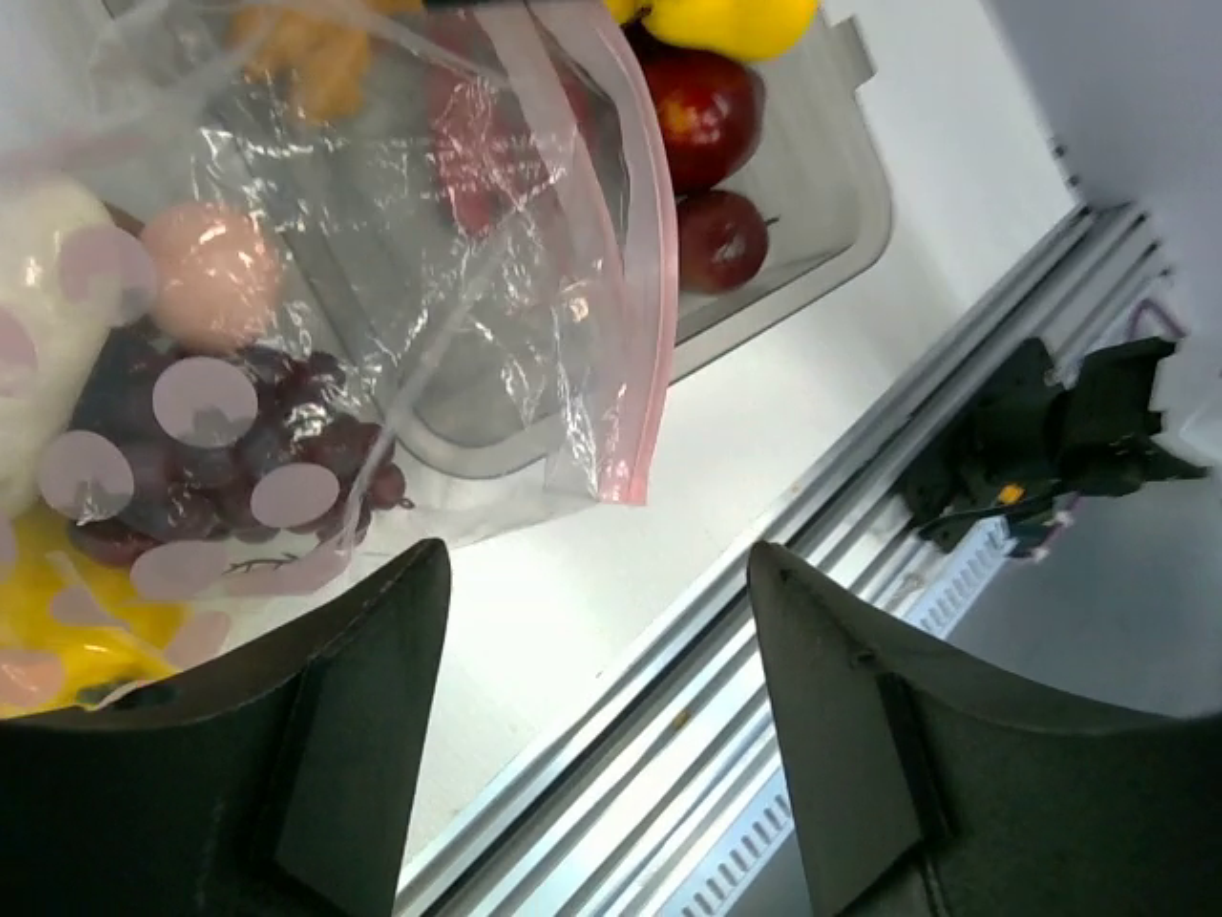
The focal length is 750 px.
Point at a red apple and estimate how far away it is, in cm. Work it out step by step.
Pixel: (707, 96)
Opposite edges: (696, 49), (728, 175)
Span in the image = √((728 - 696)² + (175 - 49)²) = 130 px
True span ≈ 6.4 cm
Distance from the camera = focal length × true span / span in the image = 750 × 6.4 / 130 = 36.9 cm
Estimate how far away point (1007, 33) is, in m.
0.637
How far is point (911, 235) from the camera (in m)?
0.543
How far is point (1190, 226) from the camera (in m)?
0.659
